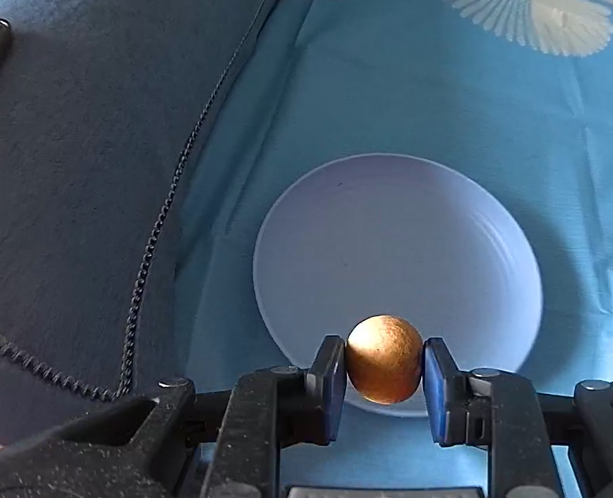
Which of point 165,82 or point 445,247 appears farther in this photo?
point 445,247

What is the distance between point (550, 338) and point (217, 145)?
292 mm

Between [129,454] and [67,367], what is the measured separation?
163mm

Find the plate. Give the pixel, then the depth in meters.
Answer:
(334, 208), 0.357 meters

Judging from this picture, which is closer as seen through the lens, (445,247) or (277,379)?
(277,379)

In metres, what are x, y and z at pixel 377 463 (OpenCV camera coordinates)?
(0.039, 0.129, 0.283)

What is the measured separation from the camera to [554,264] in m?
0.361

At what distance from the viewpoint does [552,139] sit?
430 millimetres

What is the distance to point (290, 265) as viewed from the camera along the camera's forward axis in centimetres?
33.0

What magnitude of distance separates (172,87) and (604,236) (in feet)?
1.179

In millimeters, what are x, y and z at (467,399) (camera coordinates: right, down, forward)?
(33, 32, 99)

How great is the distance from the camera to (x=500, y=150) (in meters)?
0.418

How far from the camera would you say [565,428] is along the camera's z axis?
8.4cm

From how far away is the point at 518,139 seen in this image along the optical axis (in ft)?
1.397

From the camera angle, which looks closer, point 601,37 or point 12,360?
point 12,360

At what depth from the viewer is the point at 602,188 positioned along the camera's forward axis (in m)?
0.404

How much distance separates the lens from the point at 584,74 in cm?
48.3

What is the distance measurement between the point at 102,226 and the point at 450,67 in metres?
0.373
